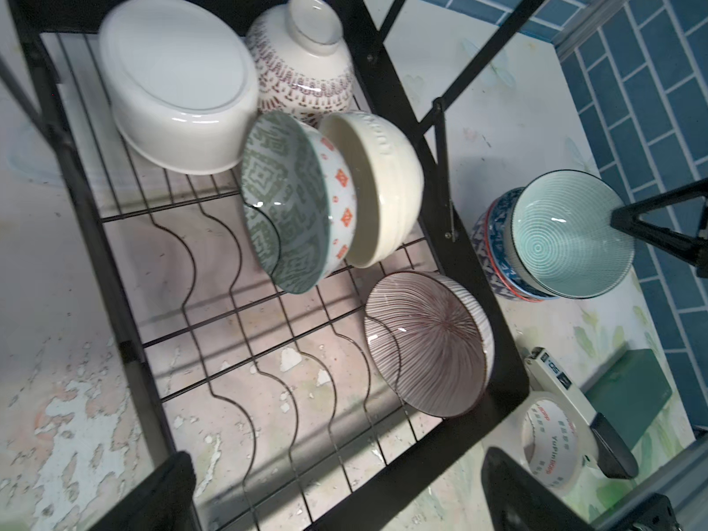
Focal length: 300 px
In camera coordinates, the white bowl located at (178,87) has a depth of 20.1 centimetres.
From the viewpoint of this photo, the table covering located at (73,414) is 18.4 centimetres away.
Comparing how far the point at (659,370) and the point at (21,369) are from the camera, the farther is the point at (659,370).
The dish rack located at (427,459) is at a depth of 23.2 centimetres.
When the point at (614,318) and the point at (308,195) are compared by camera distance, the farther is the point at (614,318).
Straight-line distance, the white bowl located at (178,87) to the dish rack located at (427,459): 31.2 centimetres.
